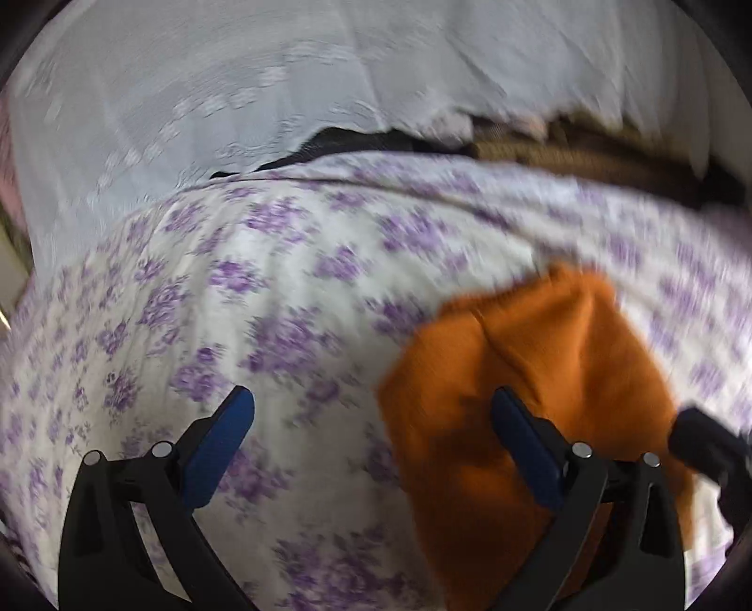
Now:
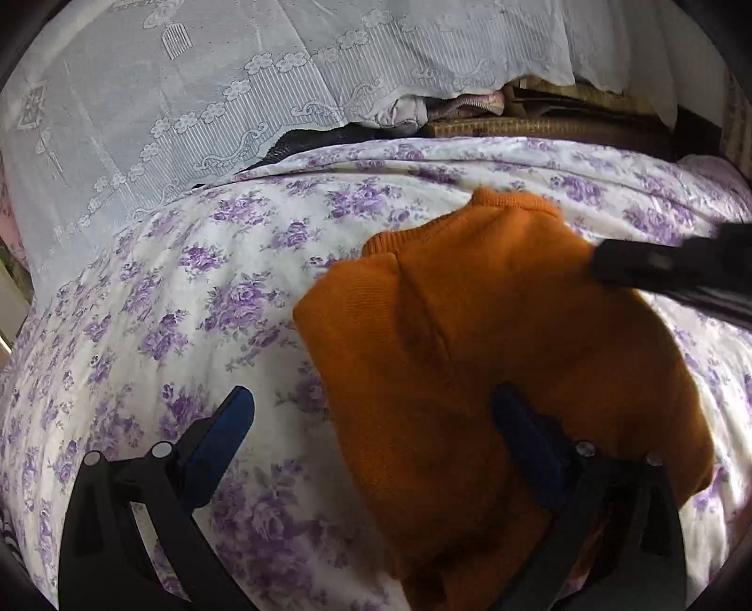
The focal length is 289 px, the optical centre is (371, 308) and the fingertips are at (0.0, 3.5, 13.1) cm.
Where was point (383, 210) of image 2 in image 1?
[438, 250]
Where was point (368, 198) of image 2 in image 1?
[422, 232]
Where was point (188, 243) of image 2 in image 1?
[219, 255]
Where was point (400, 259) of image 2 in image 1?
[486, 327]
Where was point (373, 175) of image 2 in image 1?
[425, 202]
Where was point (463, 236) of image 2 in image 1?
[540, 310]
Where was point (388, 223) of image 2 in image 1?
[445, 267]
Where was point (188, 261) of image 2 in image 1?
[220, 279]
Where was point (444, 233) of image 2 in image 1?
[524, 306]
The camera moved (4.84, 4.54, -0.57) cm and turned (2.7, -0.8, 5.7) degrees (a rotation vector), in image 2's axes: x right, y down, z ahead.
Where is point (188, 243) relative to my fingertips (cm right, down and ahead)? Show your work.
In image 1: (219, 255)
Lens distortion: too large to triangulate
Depth by eye: about 26.9 cm
Right of the camera: about -20.4 cm
Down from the camera: about -7.2 cm
From the fingertips = (right, down, depth) - fingertips = (-20.4, -7.2, 26.9) - (0.0, 3.5, 13.1) = (-20.4, -10.7, 13.8) cm
Would closing now pinch that exact spot? no
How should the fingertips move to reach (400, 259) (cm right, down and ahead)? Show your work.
In image 1: (486, 327)
Lens distortion: small
With the camera's turn undone = (486, 327) rotated by (-2.7, 0.8, -5.7) degrees = (493, 329)
Shift in x = 493 - 400 = 93 px
Pixels from centre = 493 - 371 = 122 px
Depth = (focal length * move right - pixels from centre * move ahead) / shift = (289 * 4.84 - 122 * (-0.57)) / 93 = (1398.76 - (-69.54)) / 93 = 1468.3 / 93 = 15.8 cm
Right of the camera = (x - centre x) * depth / focal length = (400 - 371) * 15.8 / 289 = 1.6 cm
Down from the camera = (y - centre y) * depth / focal length = (259 - 308) * 15.8 / 289 = -2.7 cm
From the fingertips = (right, down, depth) - fingertips = (1.6, -2.7, 15.8) - (0.0, 3.5, 13.1) = (1.6, -6.2, 2.7) cm
Would closing now pinch that exact spot? no
